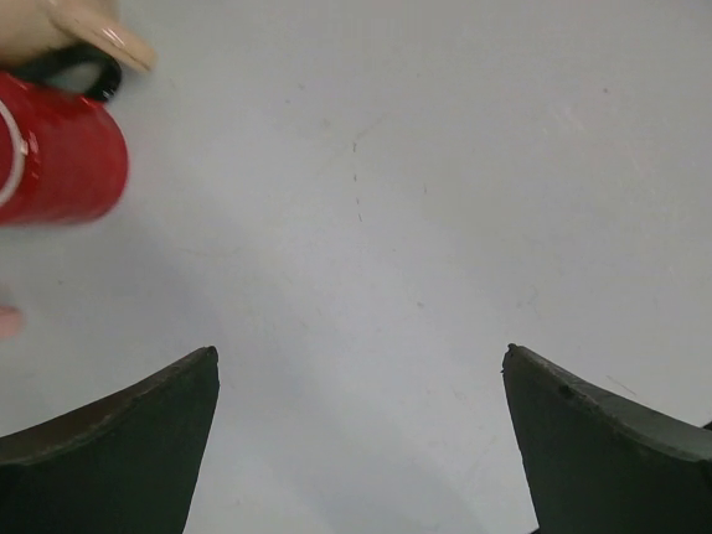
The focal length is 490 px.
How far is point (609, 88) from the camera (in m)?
0.303
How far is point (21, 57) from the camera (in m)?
0.260
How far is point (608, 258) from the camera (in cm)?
32.5
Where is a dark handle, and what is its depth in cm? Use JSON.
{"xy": [37, 72], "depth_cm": 26.1}
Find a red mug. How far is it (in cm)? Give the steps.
Position in the image: (46, 153)
Edges: (47, 55), (47, 223)
Size in the image = 223 − 55 = 168 px
Physical size ≈ 9.2 cm
Distance = focal length × physical size / size in the image = 490 × 9.2 / 168 = 26.8 cm
